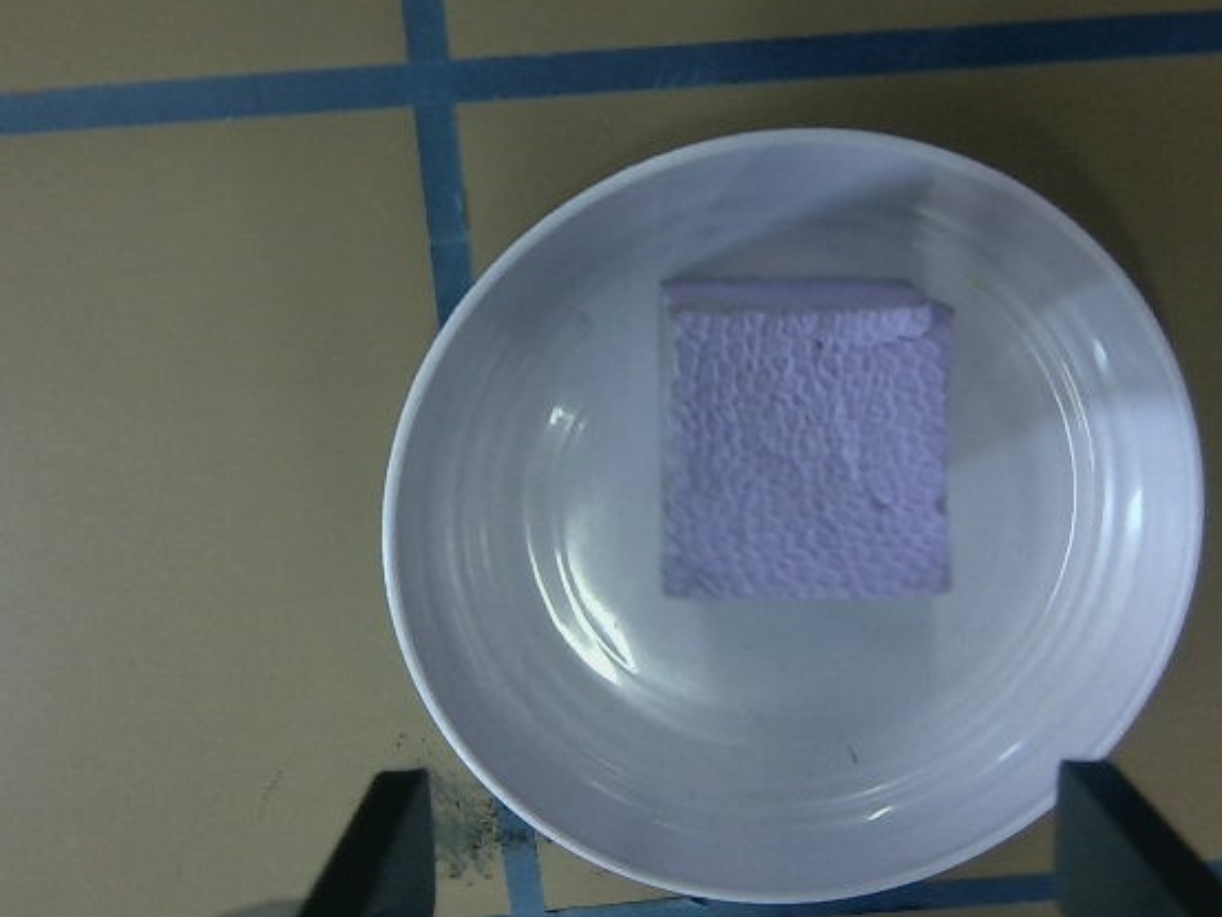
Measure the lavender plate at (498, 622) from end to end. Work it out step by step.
True span: about 19.8 cm
Endpoints: (383, 517), (1203, 517)
Apparent span = 1203 - 383 = 820 px
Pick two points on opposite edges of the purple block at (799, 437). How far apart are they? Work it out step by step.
True span: about 5.7 cm
Endpoints: (659, 437), (949, 437)
Apparent span = 949 - 659 = 290 px
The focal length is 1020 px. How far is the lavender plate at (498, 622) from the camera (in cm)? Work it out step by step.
Depth = focal length * true span / apparent span = 1020 * 19.8 / 820 = 24.6 cm
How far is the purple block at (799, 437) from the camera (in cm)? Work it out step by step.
Depth = focal length * true span / apparent span = 1020 * 5.7 / 290 = 20.0 cm
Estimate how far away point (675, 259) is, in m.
0.246
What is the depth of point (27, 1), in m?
0.236
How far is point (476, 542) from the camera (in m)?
0.260
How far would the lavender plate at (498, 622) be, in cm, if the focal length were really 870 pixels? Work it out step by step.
Depth = focal length * true span / apparent span = 870 * 19.8 / 820 = 21.0 cm
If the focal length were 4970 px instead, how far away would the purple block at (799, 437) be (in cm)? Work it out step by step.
Depth = focal length * true span / apparent span = 4970 * 5.7 / 290 = 97.7 cm
